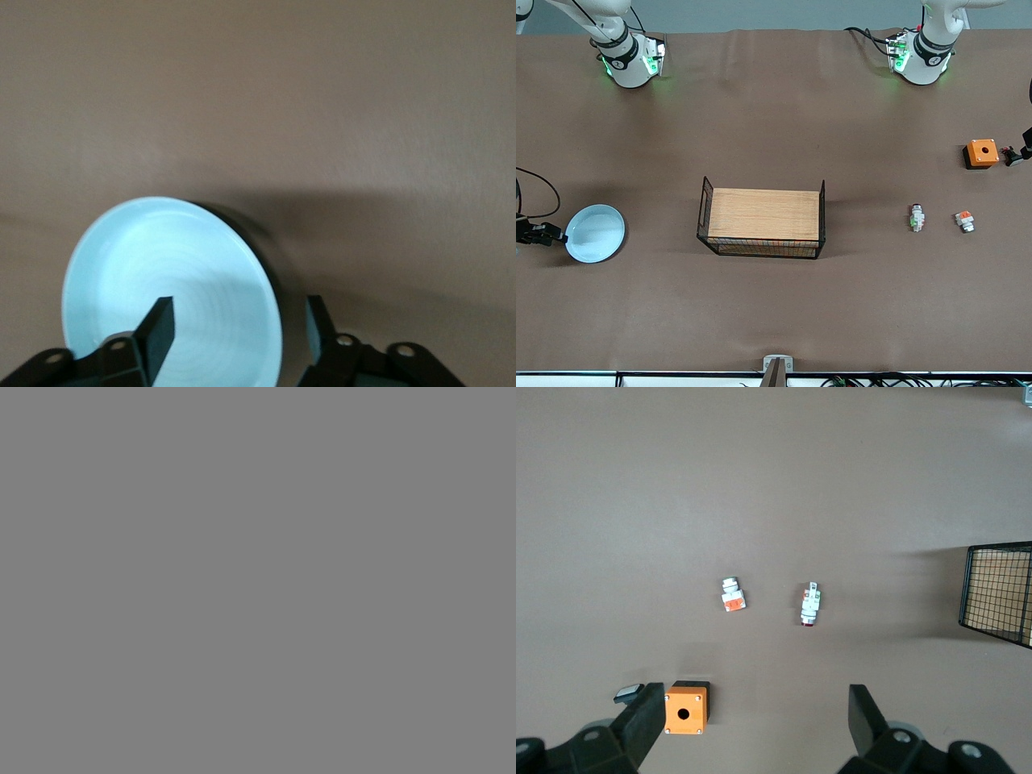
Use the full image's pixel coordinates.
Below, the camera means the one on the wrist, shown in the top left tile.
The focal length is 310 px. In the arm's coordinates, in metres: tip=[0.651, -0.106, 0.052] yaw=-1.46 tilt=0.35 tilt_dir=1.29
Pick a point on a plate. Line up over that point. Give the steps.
Plate: pixel (165, 278)
Where the gripper would land: (267, 283)
Error right in the image: about -0.086 m
Error up in the image: about -0.005 m
Image right, in the arm's axes = (cos(yaw), sin(yaw)) = (cos(-1.46), sin(-1.46)) = (0.111, -0.994)
Image up, in the arm's axes = (-sin(yaw), cos(yaw)) = (0.994, 0.111)
Move = error right * image right + error up * image up = -0.086 * (0.111, -0.994) + (-0.005) * (0.994, 0.111) = (-0.015, 0.085) m
New position = tip + move = (0.651, -0.106) + (-0.015, 0.085) = (0.636, -0.021) m
Length of the move = sqrt((-0.015)^2 + 0.085^2) = 0.086 m
Lined up already (within 0.02 m)? 0.086 >= 0.02, so no
